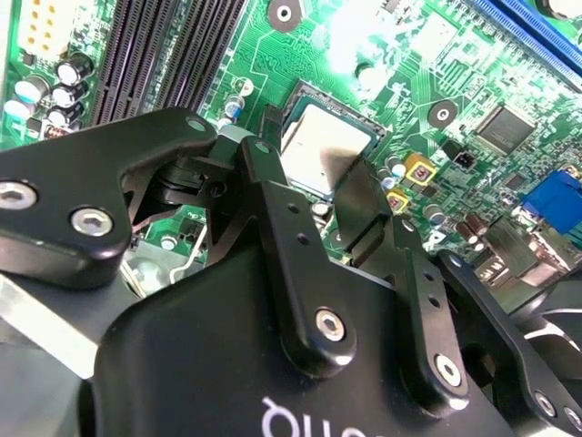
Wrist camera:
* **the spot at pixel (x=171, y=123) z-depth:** 10cm
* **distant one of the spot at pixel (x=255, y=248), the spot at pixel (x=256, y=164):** The spot at pixel (x=256, y=164)
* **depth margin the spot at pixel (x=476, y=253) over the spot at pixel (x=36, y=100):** 7cm
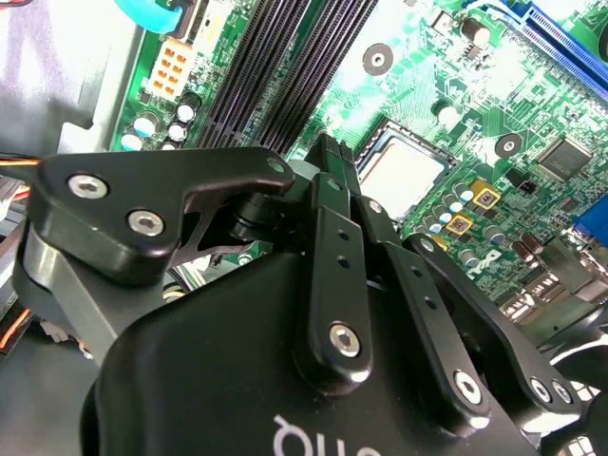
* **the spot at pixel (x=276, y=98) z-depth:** 15cm
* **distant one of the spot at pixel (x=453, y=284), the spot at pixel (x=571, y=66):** The spot at pixel (x=571, y=66)
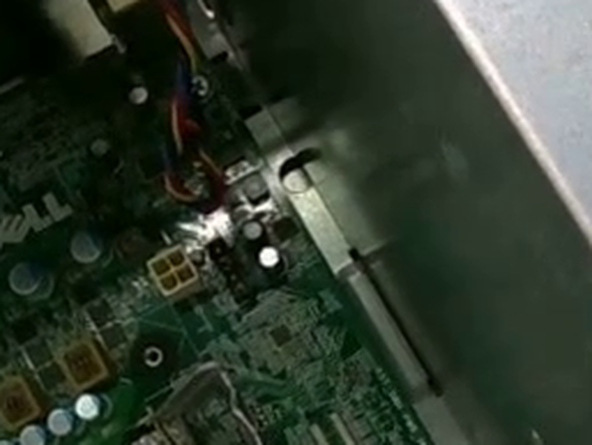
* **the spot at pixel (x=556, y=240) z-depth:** 10cm
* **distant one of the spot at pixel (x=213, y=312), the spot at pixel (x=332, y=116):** The spot at pixel (x=213, y=312)
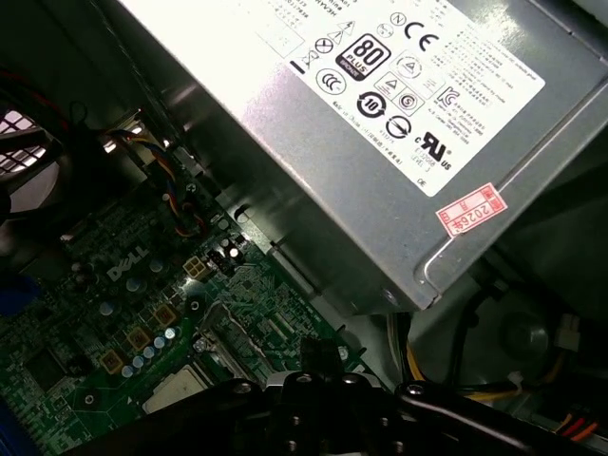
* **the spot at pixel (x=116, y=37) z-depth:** 14cm
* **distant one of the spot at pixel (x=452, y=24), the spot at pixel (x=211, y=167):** The spot at pixel (x=211, y=167)
